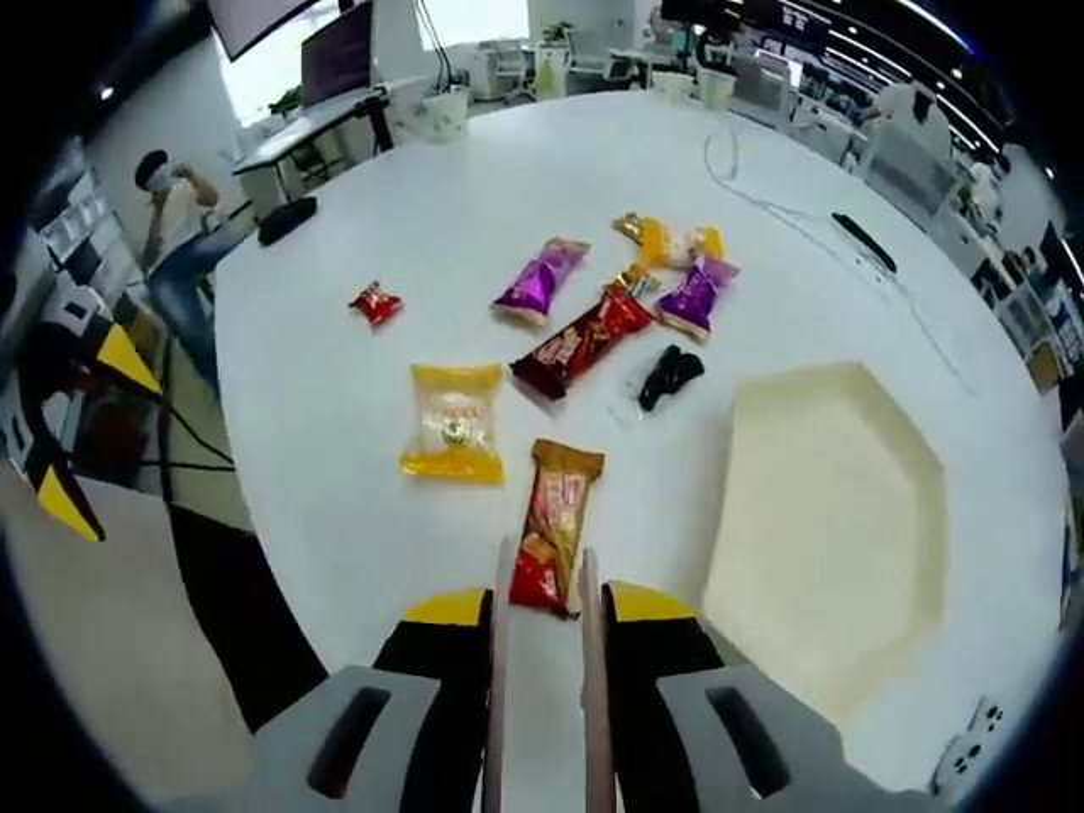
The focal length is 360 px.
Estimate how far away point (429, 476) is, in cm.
18.4
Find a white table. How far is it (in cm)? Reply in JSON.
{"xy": [425, 205], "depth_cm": 32.0}
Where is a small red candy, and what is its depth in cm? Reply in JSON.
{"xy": [373, 302], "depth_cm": 23.4}
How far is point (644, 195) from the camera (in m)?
0.31
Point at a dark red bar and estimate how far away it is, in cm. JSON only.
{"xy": [583, 337], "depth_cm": 20.6}
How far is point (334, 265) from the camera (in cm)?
28.4
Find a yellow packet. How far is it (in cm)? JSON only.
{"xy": [454, 422], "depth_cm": 17.6}
